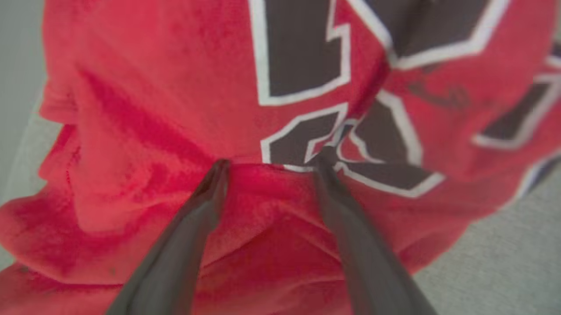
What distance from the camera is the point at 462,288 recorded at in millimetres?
108

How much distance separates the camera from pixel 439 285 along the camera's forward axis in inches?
4.25

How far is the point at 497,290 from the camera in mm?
108
